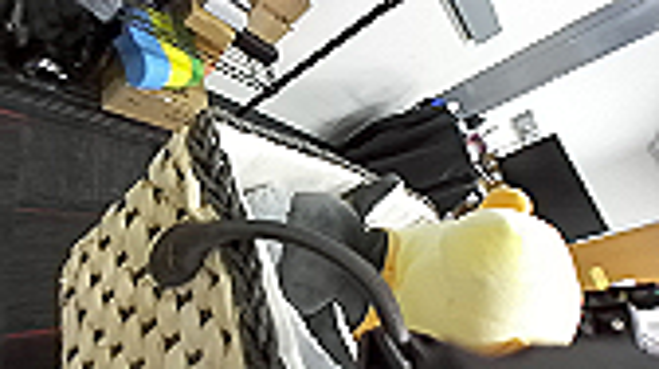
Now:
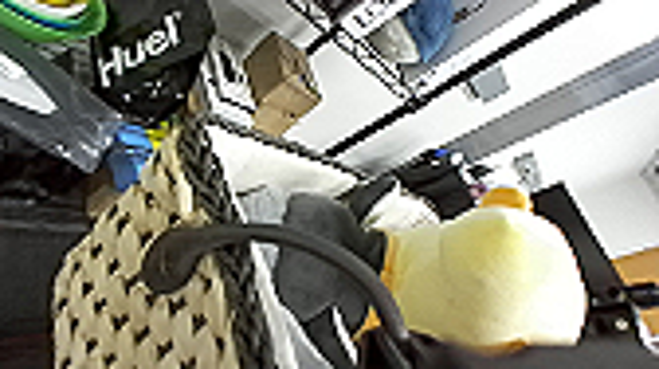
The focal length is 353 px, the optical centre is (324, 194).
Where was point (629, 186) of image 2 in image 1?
[634, 163]
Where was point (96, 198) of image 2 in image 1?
[108, 92]
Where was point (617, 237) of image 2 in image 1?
[617, 212]
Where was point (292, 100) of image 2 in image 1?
[284, 2]
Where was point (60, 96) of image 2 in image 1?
out of view
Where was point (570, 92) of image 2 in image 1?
[567, 40]
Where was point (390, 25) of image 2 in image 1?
out of view
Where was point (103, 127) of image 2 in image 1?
out of view
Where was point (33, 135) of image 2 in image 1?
out of view
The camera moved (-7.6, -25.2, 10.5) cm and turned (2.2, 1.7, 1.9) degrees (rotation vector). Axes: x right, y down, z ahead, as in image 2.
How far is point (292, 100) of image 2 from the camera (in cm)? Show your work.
Match in image 1: (284, 2)
Lens distortion: small
Corrected for the turn = (284, 2) rotated by (-2.2, -1.7, -1.9) degrees = (268, 20)
Shift in y = 20 - 100 = -80 px
Pixels from centre = 20 - 194 = -174 px
Depth = (focal length · move down - pixels from centre · move ahead) / shift = (353 · (-25.2) - (-174) · 10.5) / (-80) = (-8895.6 - (-1827)) / (-80) = -7068.6 / (-80) = 88.4 cm
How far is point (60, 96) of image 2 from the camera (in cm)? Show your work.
Match in image 1: out of view, so can't triangulate
Depth ≈ 57.4 cm
